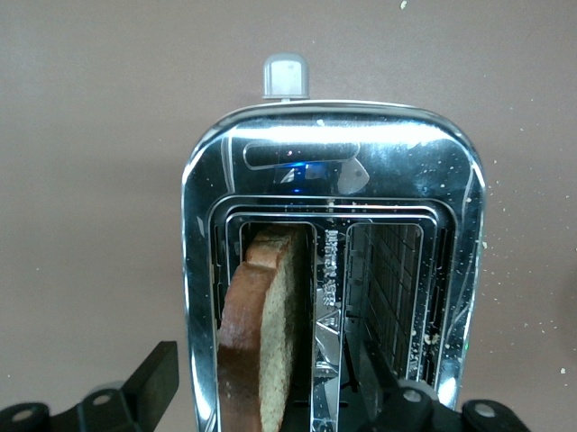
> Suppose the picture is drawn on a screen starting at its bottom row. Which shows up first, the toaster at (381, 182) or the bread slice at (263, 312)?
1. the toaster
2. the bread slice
2
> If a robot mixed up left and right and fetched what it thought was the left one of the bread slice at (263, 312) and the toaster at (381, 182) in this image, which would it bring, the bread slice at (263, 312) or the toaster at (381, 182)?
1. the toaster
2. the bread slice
1
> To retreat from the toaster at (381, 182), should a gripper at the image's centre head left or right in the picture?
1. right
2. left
2
